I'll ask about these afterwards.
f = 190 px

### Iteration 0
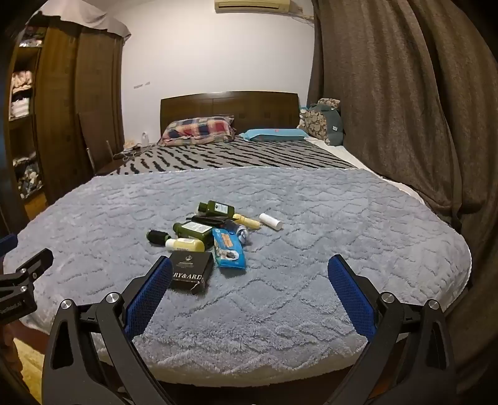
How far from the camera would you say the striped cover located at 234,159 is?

994 mm

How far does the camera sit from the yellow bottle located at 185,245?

312 mm

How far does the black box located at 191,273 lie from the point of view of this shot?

251 mm


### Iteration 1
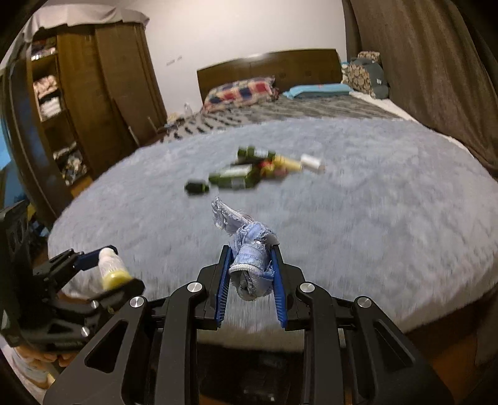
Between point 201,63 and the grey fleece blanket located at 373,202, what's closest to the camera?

The grey fleece blanket located at 373,202

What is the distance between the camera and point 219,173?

366 mm

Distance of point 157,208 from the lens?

367 mm


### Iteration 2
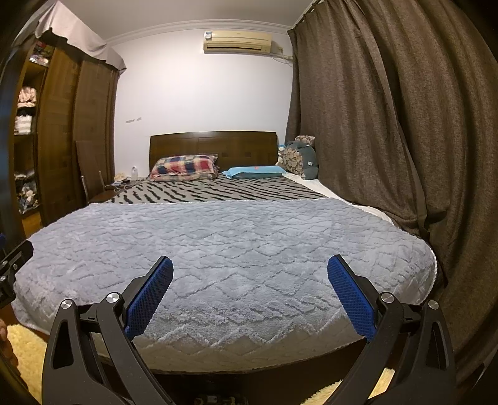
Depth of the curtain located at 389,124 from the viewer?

779 mm

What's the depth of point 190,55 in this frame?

1704 mm

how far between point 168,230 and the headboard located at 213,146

1588 mm

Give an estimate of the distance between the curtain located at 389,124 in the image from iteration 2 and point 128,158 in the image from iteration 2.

2512 mm

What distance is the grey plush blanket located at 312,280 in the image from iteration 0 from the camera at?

267 mm

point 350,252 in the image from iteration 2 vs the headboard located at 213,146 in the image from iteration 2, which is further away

The headboard located at 213,146 in the image from iteration 2

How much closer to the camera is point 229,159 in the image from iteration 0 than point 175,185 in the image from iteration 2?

503 mm

